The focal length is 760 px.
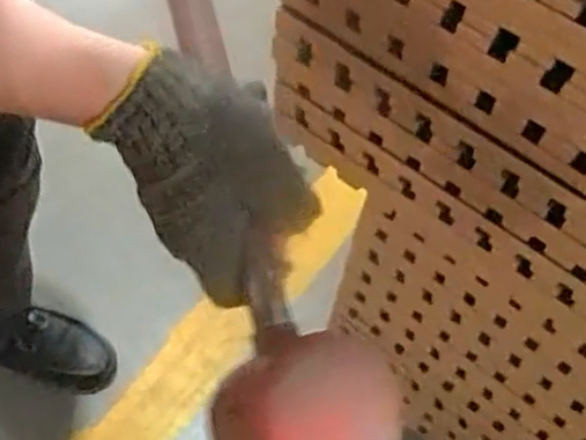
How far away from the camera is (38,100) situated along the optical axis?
0.330 metres

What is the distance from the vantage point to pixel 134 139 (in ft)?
1.121

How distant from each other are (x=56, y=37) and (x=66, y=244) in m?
0.750

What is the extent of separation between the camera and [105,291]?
3.418 ft

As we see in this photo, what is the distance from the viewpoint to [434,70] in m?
0.434

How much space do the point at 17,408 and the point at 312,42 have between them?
71.4 cm

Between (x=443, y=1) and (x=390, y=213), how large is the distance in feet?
0.866

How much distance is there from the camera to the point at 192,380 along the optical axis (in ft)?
3.342

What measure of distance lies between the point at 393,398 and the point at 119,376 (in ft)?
2.516

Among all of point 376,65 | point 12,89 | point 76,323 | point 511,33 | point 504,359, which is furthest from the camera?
point 76,323

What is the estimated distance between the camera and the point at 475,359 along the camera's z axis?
703 millimetres

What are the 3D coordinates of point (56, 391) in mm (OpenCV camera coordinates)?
(-318, 230, 1012)

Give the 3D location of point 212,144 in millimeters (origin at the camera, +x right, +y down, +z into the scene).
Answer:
(-36, -34, 339)

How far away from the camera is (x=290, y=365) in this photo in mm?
321

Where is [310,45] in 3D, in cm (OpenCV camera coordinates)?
(1.1, -11.2, 49.0)

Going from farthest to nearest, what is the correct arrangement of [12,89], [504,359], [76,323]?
[76,323], [504,359], [12,89]

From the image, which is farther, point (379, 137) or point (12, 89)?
point (379, 137)

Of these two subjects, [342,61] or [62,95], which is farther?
[342,61]

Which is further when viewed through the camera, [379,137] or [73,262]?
[73,262]

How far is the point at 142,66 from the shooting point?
0.333 metres

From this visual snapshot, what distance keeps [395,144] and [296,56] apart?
8.8cm

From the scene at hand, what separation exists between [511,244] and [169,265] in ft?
2.170

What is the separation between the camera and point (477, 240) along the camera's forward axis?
0.511 metres
